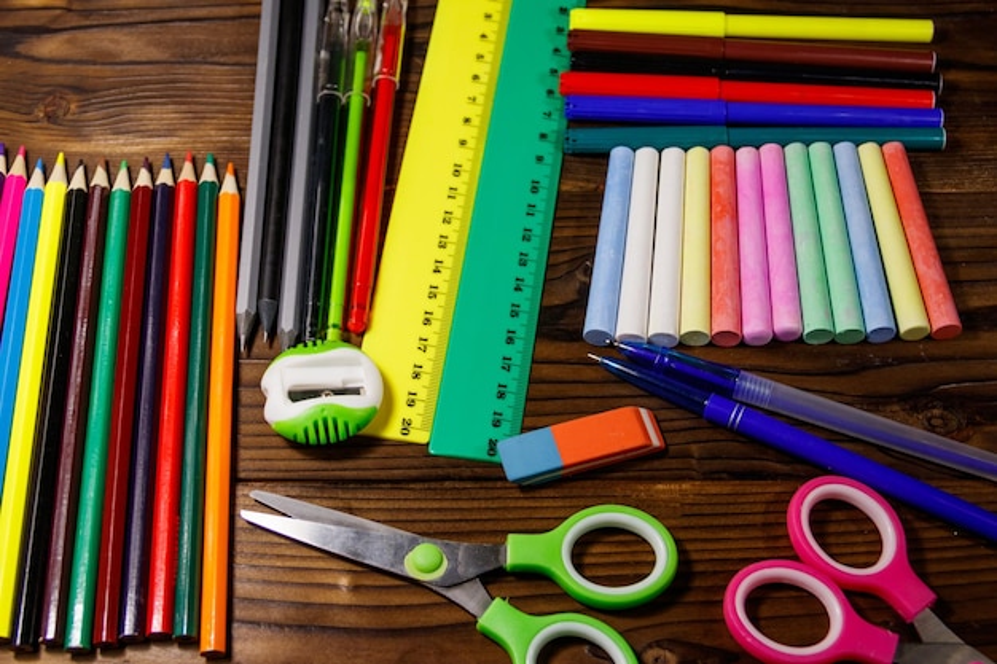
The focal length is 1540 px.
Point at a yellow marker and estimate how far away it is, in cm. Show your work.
Pixel: (752, 24)
Edges: (570, 18), (934, 31)
Size in pixels = √((934 − 570)² + (31 − 18)²) = 364 px
Physical size ≈ 15.1 cm
Depth = focal length × physical size / size in pixels = 1540 × 15.1 / 364 = 63.9 cm
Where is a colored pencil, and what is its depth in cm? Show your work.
Pixel: (220, 430)
Edges: (211, 655), (230, 163)
Size in pixels = √((230 − 211)² + (655 − 163)²) = 492 px
Physical size ≈ 17.2 cm
Depth = focal length × physical size / size in pixels = 1540 × 17.2 / 492 = 53.8 cm
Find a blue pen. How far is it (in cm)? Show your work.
Pixel: (742, 113)
Edges: (564, 107), (943, 120)
Size in pixels = √((943 − 564)² + (120 − 107)²) = 379 px
Physical size ≈ 15.2 cm
Depth = focal length × physical size / size in pixels = 1540 × 15.2 / 379 = 61.8 cm
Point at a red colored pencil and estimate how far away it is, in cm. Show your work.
Pixel: (171, 406)
Edges: (156, 636), (190, 158)
Size in pixels = √((190 − 156)² + (636 − 158)²) = 479 px
Physical size ≈ 16.9 cm
Depth = focal length × physical size / size in pixels = 1540 × 16.9 / 479 = 54.3 cm
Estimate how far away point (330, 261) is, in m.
0.58
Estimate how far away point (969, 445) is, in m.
0.55
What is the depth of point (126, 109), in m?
0.63
